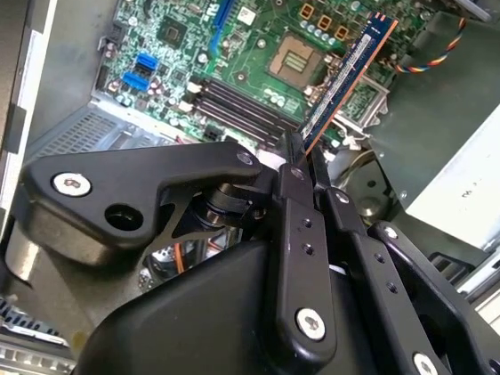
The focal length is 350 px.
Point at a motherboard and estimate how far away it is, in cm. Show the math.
Position in the image: (226, 44)
Edges: (102, 50), (408, 50)
Apparent span = 408 - 102 = 306 px
Actual span ≈ 28.3 cm
Depth = focal length · actual span / apparent span = 350 · 28.3 / 306 = 32.4 cm
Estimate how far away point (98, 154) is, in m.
0.077
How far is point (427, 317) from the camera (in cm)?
9.6
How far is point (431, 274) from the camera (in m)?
0.104
